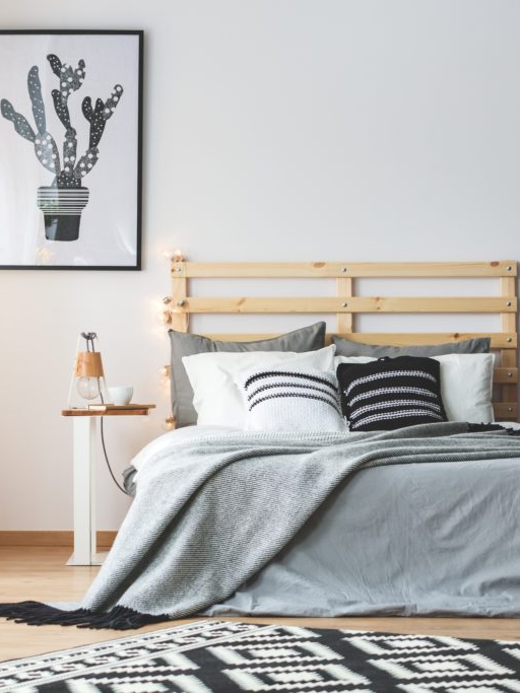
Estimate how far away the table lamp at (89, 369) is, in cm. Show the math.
Endpoints: (86, 331), (86, 405)
Actual size ≈ 30.4 cm
Size in pixels = 405 - 331 = 74 px
Focal length ≈ 930 px
Depth = focal length * actual size / size in pixels = 930 * 30.4 / 74 = 382.1 cm
